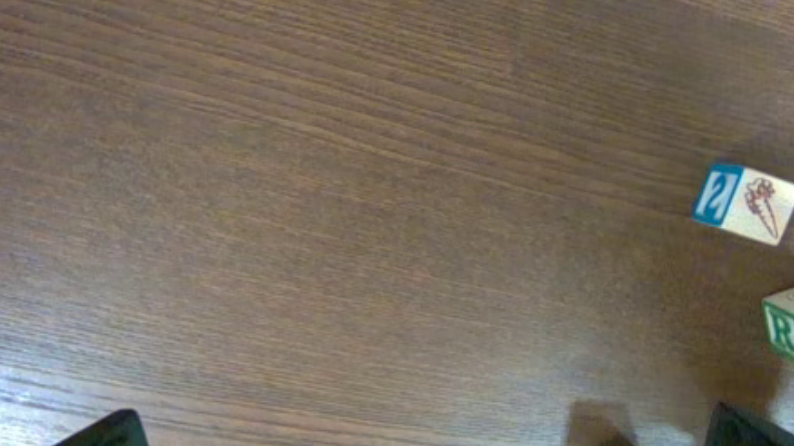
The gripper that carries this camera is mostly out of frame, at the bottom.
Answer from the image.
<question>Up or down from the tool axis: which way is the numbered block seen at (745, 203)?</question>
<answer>down</answer>
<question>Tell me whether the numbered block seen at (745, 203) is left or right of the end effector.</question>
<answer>right</answer>
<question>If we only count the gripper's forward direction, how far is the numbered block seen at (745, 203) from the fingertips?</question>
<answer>17.9 centimeters</answer>
